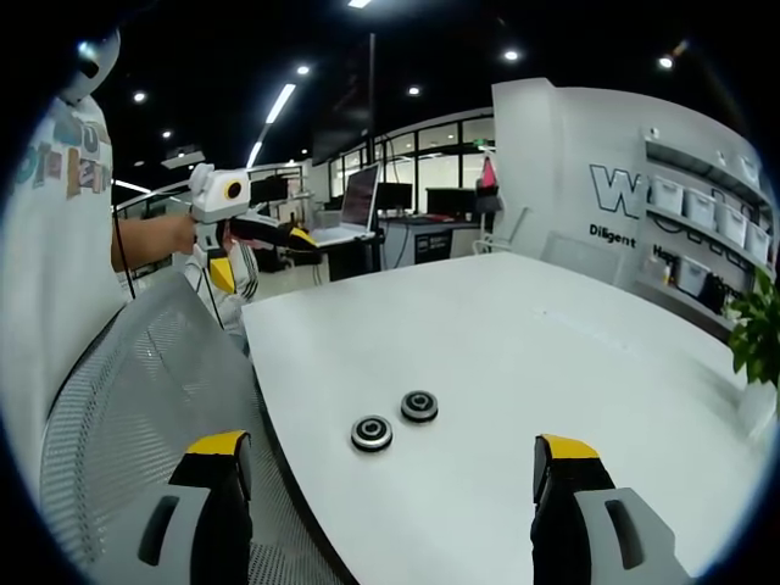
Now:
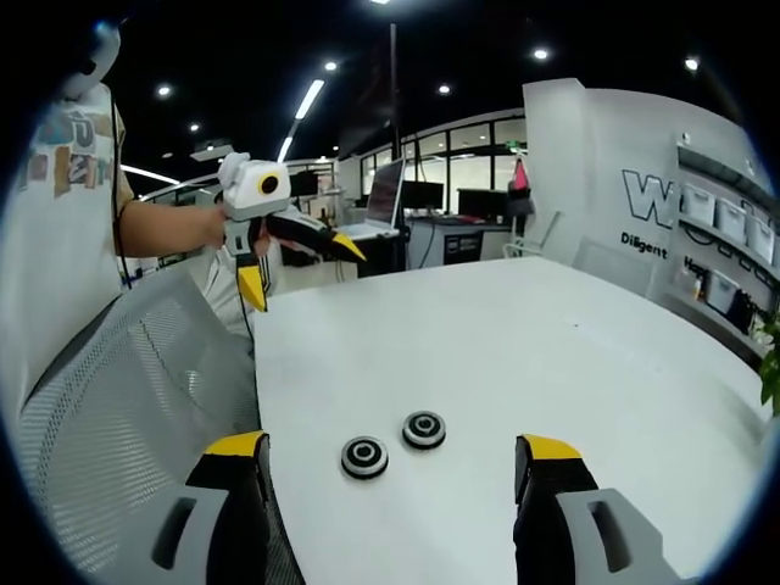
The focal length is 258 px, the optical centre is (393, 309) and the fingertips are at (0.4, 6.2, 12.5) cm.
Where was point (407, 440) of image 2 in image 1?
[405, 415]
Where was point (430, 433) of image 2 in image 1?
[425, 408]
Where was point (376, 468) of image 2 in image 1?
[382, 442]
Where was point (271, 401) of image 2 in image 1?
[274, 390]
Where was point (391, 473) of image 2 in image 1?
[396, 446]
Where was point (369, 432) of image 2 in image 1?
[374, 411]
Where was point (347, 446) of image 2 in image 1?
[356, 424]
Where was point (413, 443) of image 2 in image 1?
[411, 417]
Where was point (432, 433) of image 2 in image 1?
[426, 408]
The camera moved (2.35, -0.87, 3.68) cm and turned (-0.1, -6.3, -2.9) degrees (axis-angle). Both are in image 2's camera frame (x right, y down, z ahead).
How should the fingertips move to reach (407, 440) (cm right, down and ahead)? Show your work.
Same point in image 1: (405, 415)
Lens distortion: too large to triangulate
Depth by eye ≈ 22.9 cm
Right of the camera ≈ 1.4 cm
Down from the camera ≈ 12.8 cm
From the fingertips = (right, down, depth) - fingertips = (1.4, 12.8, 22.9) - (0.4, 6.2, 12.5) = (1.0, 6.6, 10.4) cm
Would closing now pinch that exact spot? no
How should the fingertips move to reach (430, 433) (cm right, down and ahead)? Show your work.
Same point in image 1: (425, 408)
Lens distortion: too large to triangulate
Depth by eye ≈ 22.6 cm
Right of the camera ≈ 3.6 cm
Down from the camera ≈ 11.9 cm
From the fingertips = (right, down, depth) - fingertips = (3.6, 11.9, 22.6) - (0.4, 6.2, 12.5) = (3.2, 5.7, 10.1) cm
Would closing now pinch that exact spot? no
